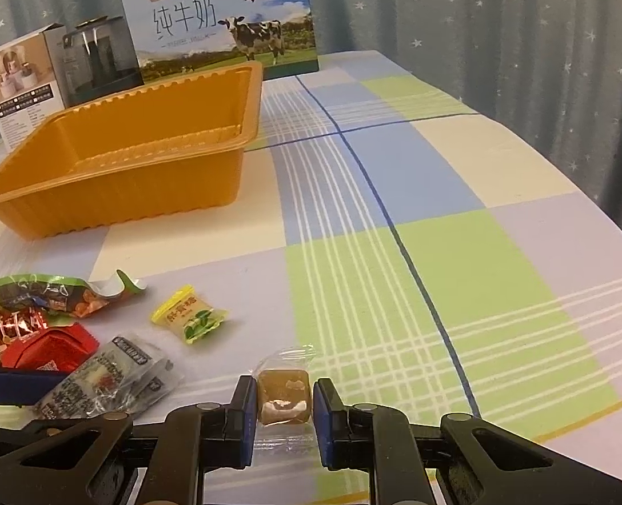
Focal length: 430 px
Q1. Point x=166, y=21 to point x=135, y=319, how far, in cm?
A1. About 50.8 cm.

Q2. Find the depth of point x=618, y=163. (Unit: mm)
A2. About 984 mm.

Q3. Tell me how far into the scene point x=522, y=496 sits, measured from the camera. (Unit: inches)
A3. About 2.1 in.

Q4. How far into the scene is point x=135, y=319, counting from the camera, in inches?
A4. About 9.6 in.

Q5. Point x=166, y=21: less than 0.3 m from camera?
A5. No.

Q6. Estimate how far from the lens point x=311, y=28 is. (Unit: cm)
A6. About 59.8 cm.

